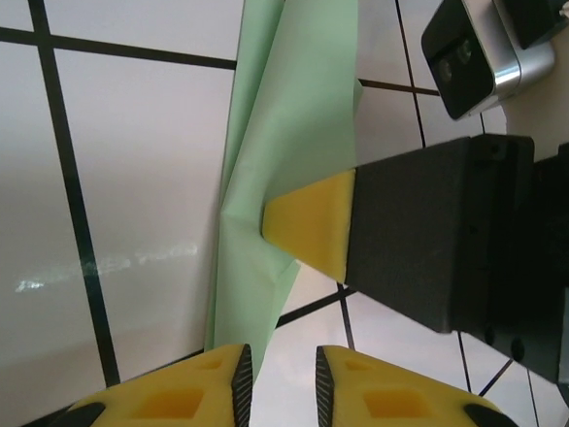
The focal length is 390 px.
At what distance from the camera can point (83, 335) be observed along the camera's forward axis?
0.334 ft

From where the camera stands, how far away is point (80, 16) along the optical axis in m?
0.112

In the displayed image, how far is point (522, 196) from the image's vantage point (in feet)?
0.373

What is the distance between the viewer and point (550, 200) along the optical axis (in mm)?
108

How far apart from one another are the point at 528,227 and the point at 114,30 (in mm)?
137

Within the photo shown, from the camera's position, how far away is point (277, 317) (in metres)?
0.146

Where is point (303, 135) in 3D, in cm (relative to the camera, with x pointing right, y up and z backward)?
(0.8, 3.3, -16.6)

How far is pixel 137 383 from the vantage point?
70 millimetres

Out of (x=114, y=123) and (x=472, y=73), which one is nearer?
(x=114, y=123)

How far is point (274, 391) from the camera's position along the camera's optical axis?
0.461 feet

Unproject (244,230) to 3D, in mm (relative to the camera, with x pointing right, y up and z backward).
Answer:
(-15, -6, -140)

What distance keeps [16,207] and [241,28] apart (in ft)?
0.344

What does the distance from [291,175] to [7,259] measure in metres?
0.102

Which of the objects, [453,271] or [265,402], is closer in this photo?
[453,271]

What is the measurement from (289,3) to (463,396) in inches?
6.54

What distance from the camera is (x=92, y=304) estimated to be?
104mm
